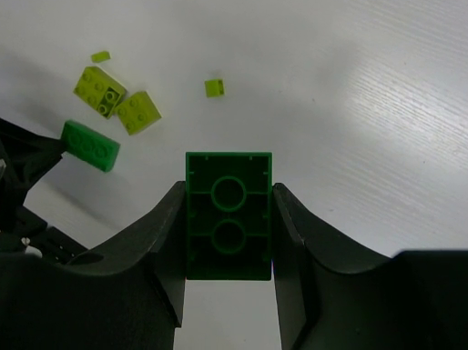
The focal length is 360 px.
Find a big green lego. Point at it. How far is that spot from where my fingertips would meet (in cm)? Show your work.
Where the fingertips would meet: pixel (230, 188), depth ≈ 14.9 cm
Big green lego: pixel (227, 184), depth ≈ 13.0 cm
Forward = object depth - fingertip depth = 13.0 - 14.9 = -1.9 cm
Right of the fingertips ≈ -0.1 cm
Down from the fingertips ≈ -0.4 cm
Distance = √(forward² + right² + down²) = √((-1.9)² + (-0.1)² + (-0.4)²) = 1.9 cm
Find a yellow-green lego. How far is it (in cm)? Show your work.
Pixel: (97, 88)
Opposite edges: (81, 76), (117, 104)
Apparent size = √((117 - 81)² + (104 - 76)²) = 46 px
Physical size ≈ 4.6 cm
Distance = focal length × physical size / apparent size = 360 × 4.6 / 46 = 36.0 cm
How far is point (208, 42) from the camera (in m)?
0.34
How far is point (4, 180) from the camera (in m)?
0.26
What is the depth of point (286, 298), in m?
0.10
